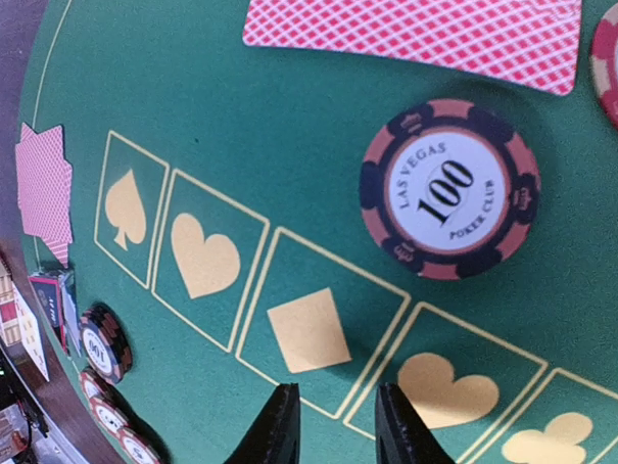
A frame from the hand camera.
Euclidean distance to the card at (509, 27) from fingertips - 109 mm
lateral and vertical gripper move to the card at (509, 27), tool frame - right: 39 mm / up: 101 mm
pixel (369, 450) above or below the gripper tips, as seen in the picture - below
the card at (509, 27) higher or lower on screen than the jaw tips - higher
